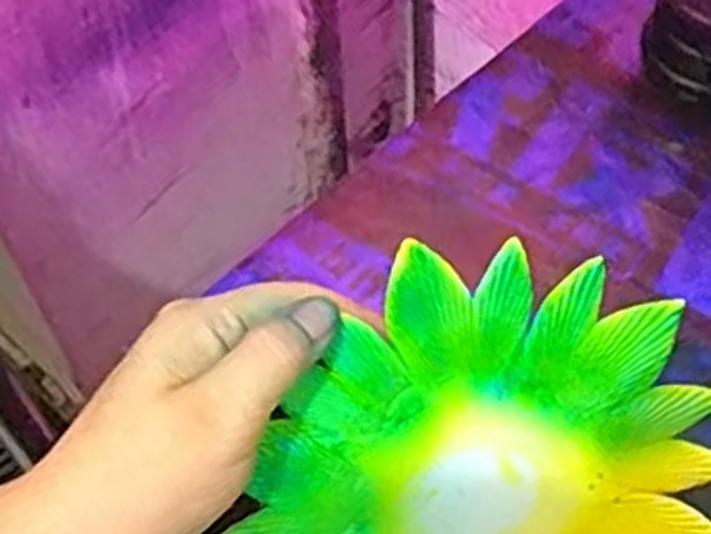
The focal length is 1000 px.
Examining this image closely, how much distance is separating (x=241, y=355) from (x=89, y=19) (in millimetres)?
345

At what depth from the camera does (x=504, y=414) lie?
331 millimetres

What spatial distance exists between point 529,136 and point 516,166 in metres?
0.023

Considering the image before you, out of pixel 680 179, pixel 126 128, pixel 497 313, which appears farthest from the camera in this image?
pixel 126 128

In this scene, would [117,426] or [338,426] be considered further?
[338,426]

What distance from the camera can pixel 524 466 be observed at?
13.24 inches

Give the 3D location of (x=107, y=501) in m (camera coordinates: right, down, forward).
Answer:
(-0.071, 0.068, 0.287)

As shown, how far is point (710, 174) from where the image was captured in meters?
0.535

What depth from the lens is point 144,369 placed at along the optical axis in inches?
11.74

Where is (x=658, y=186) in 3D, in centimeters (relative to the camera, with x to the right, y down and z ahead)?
(16.4, -4.3, 53.4)

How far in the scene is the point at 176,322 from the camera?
30.8cm

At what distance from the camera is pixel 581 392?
0.330 meters

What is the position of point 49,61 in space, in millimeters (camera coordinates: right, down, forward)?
(-168, -112, 577)

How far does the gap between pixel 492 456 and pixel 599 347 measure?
0.052 meters

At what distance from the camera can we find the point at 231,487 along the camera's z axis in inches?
11.65

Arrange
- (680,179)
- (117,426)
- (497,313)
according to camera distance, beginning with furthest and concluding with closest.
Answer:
(680,179) > (497,313) > (117,426)

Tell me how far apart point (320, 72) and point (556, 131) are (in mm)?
212

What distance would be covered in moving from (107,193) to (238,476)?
0.438m

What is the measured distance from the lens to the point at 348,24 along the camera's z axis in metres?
0.793

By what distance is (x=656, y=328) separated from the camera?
0.323m

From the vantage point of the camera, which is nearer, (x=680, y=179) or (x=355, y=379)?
(x=355, y=379)

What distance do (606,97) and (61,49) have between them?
305mm

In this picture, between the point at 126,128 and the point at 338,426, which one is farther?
the point at 126,128
